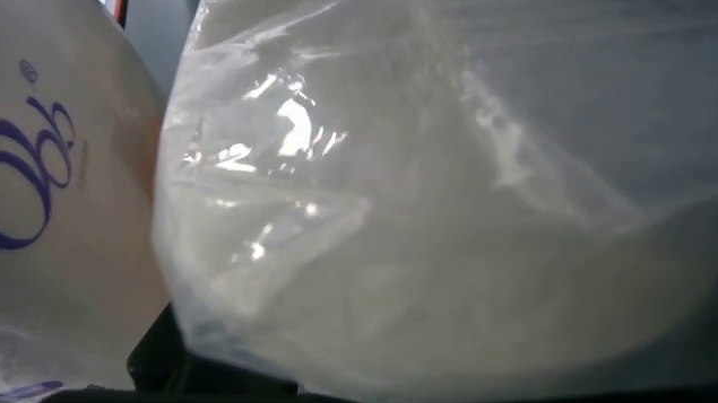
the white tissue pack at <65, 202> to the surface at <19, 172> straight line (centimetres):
1.9
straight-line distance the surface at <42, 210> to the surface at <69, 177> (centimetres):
1.7
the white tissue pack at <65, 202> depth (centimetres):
12.4
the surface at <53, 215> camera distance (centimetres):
11.9
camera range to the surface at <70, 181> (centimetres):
12.8
